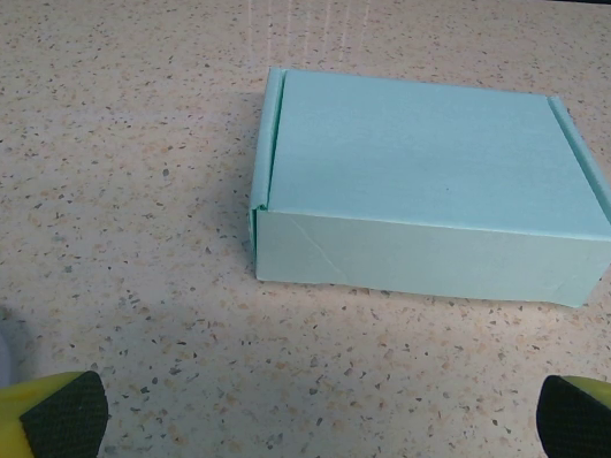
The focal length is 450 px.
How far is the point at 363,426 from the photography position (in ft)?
0.533

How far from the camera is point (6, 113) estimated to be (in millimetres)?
258

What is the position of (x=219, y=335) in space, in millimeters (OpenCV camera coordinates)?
(-35, 43, 181)

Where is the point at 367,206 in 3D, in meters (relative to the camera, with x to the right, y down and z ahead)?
(0.024, -0.009, 0.174)

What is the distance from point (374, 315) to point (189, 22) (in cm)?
27.1

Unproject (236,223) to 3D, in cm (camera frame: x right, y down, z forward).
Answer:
(-3.3, -0.2, 21.9)

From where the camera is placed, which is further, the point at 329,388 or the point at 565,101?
the point at 565,101

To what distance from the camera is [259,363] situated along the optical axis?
0.575 ft

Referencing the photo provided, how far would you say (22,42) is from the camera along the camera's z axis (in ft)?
1.006

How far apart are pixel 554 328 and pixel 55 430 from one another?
193mm

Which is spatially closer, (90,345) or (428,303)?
(90,345)

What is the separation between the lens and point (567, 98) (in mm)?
316

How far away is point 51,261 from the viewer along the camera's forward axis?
0.649 feet

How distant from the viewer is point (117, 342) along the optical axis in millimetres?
176

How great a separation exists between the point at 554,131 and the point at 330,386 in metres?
0.162

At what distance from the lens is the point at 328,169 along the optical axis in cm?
18.5

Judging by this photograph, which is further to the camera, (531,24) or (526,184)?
(531,24)

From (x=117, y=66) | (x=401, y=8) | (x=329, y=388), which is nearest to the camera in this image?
(x=329, y=388)

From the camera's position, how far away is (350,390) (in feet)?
0.561

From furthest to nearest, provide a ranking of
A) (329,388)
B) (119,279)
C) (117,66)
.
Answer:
(117,66), (119,279), (329,388)

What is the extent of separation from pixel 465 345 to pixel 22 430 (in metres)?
0.162

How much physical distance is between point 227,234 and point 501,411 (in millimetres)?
139

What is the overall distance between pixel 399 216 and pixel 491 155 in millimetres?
63
